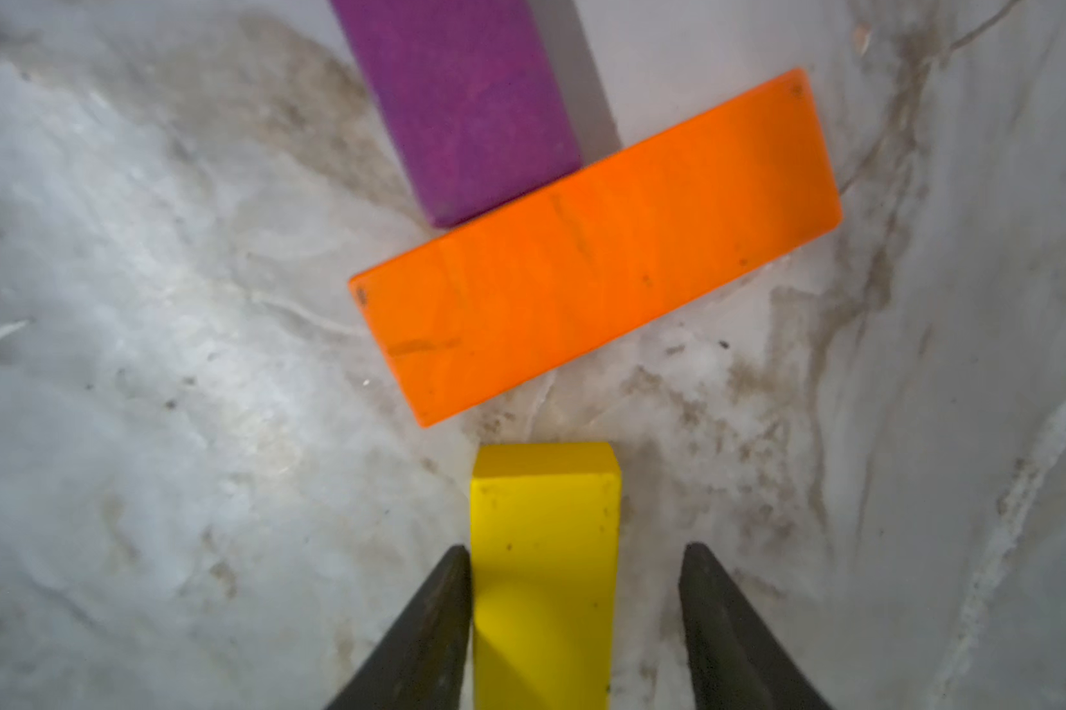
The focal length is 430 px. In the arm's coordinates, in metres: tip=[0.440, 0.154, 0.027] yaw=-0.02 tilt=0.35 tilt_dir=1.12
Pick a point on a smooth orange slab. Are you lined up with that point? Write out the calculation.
Smooth orange slab: at (595, 246)
Where the gripper would land: (581, 568)
Gap right in the picture ≈ 0.001 m
Gap up in the picture ≈ 0.065 m
Picture right, in the arm's axes = (cos(yaw), sin(yaw)) = (cos(-0.02), sin(-0.02)) = (1.000, -0.020)
Picture up, in the arm's axes = (-sin(yaw), cos(yaw)) = (0.020, 1.000)
Move = gap right * picture right + gap up * picture up = 0.001 * (1.000, -0.020) + 0.065 * (0.020, 1.000) = (0.002, 0.065) m
Goal = tip + move = (0.440, 0.154) + (0.002, 0.065) = (0.442, 0.219) m
Distance to move = sqrt(0.002^2 + 0.065^2) = 0.065 m
Lined up (within 0.02 m)? 0.065 >= 0.02, so no
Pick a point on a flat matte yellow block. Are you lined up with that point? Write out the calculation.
Flat matte yellow block: at (544, 540)
Where the gripper would land: (581, 568)
Gap right in the picture ≈ -0.009 m
Gap up in the picture ≈ 0.013 m
Picture right, in the arm's axes = (cos(yaw), sin(yaw)) = (cos(-0.02), sin(-0.02)) = (1.000, -0.020)
Picture up, in the arm's axes = (-sin(yaw), cos(yaw)) = (0.020, 1.000)
Move = gap right * picture right + gap up * picture up = -0.009 * (1.000, -0.020) + 0.013 * (0.020, 1.000) = (-0.009, 0.013) m
Goal = tip + move = (0.440, 0.154) + (-0.009, 0.013) = (0.431, 0.167) m
Distance to move = sqrt((-0.009)^2 + 0.013^2) = 0.016 m
Lined up (within 0.02 m)? 0.016 < 0.02, so yes
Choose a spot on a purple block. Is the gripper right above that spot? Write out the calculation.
Purple block: at (451, 72)
Where the gripper would land: (581, 568)
Gap right in the picture ≈ -0.023 m
Gap up in the picture ≈ 0.091 m
Picture right, in the arm's axes = (cos(yaw), sin(yaw)) = (cos(-0.02), sin(-0.02)) = (1.000, -0.020)
Picture up, in the arm's axes = (-sin(yaw), cos(yaw)) = (0.020, 1.000)
Move = gap right * picture right + gap up * picture up = -0.023 * (1.000, -0.020) + 0.091 * (0.020, 1.000) = (-0.021, 0.091) m
Goal = tip + move = (0.440, 0.154) + (-0.021, 0.091) = (0.419, 0.245) m
Distance to move = sqrt((-0.021)^2 + 0.091^2) = 0.093 m
Lined up (within 0.02 m)? 0.093 >= 0.02, so no
